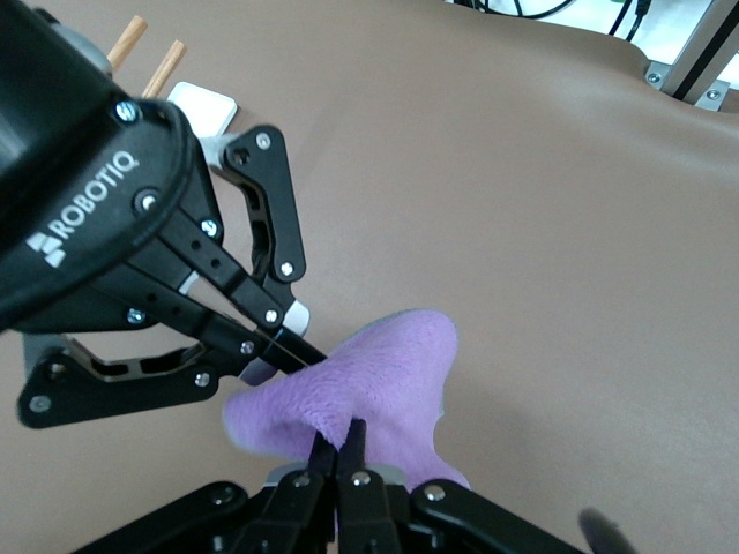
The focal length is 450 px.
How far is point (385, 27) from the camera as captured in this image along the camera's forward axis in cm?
58.7

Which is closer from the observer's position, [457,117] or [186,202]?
[186,202]

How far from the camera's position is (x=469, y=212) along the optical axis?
0.495m

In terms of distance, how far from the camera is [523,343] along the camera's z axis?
0.447 metres

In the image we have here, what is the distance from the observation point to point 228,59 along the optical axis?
63.3 cm

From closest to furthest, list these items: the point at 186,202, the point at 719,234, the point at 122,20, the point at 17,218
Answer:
the point at 17,218
the point at 186,202
the point at 719,234
the point at 122,20

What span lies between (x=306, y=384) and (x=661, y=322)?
1.326 feet

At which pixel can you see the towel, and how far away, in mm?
(359, 387), 155 mm

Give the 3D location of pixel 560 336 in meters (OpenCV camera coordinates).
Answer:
(0.186, 0.057, 0.441)

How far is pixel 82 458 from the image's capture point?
0.513 metres

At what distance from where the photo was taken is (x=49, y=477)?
516mm

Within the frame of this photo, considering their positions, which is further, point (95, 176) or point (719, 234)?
point (719, 234)

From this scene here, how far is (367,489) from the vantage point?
112mm

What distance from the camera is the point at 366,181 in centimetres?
53.2

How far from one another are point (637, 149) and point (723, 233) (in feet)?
0.388

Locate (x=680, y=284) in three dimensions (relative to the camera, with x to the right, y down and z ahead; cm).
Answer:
(29.9, 0.6, 43.0)

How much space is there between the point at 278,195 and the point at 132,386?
0.084 m

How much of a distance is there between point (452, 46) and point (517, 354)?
15.20 inches
